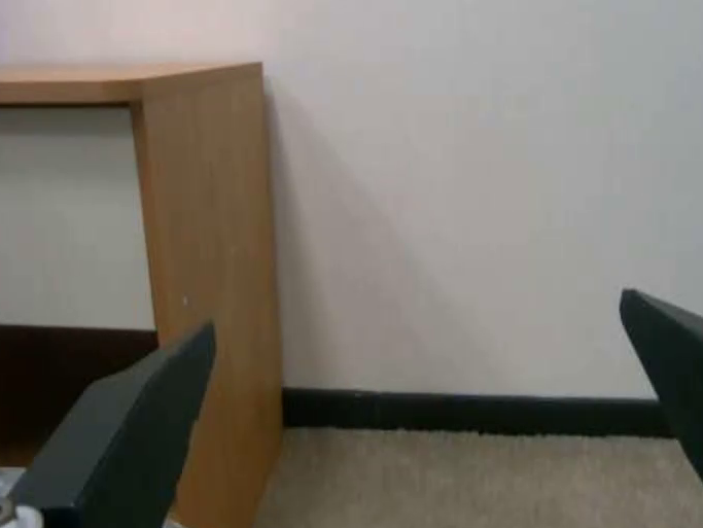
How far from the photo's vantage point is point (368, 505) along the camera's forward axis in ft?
2.313

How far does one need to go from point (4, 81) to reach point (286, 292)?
0.458 metres

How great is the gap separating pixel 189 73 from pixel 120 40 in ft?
1.066

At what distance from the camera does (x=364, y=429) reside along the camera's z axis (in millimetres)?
835

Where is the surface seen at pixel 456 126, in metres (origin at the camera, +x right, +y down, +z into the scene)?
(0.151, -0.148, 0.711)

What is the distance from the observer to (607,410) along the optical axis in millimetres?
781

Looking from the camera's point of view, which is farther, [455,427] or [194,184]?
[455,427]

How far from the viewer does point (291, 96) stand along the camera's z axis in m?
0.731

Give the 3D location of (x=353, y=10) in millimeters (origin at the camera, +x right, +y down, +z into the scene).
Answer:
(4, -261, 694)

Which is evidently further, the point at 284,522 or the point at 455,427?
the point at 455,427

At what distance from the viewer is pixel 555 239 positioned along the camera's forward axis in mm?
730

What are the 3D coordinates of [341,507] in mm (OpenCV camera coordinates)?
(-13, 258, 707)

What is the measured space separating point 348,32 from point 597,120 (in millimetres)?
360

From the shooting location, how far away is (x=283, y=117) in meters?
0.740

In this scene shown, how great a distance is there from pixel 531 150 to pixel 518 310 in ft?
0.606

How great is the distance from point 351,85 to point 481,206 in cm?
22.9

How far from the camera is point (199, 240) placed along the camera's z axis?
0.518 metres

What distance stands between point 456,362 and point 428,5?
405 millimetres

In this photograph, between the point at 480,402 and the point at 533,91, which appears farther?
the point at 480,402

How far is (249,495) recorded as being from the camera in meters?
0.676

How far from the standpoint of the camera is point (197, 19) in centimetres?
72.3
